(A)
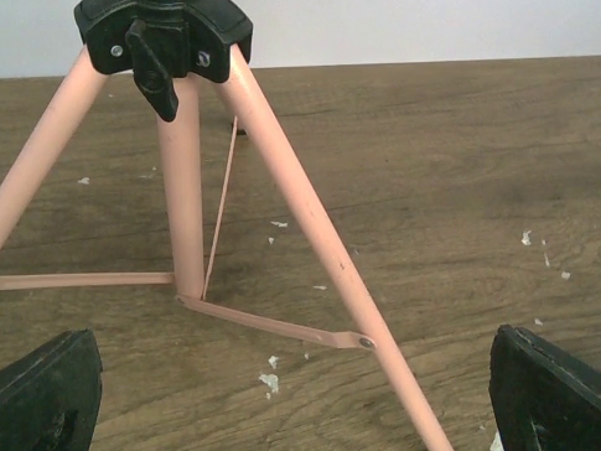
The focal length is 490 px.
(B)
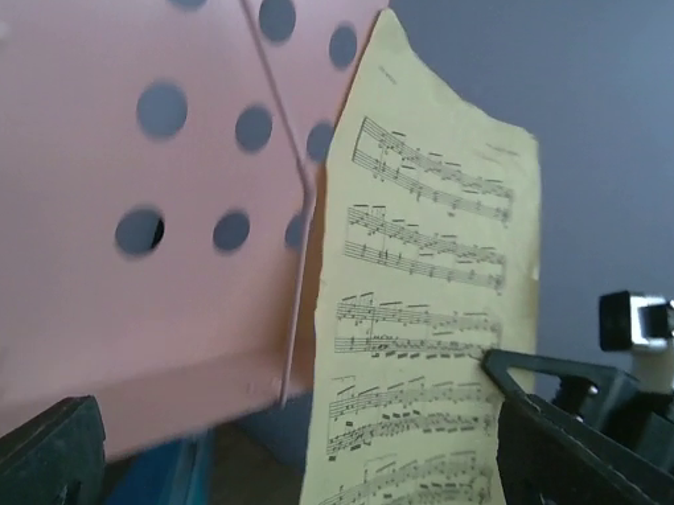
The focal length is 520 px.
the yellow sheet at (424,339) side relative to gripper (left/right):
right
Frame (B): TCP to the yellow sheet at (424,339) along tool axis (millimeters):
177
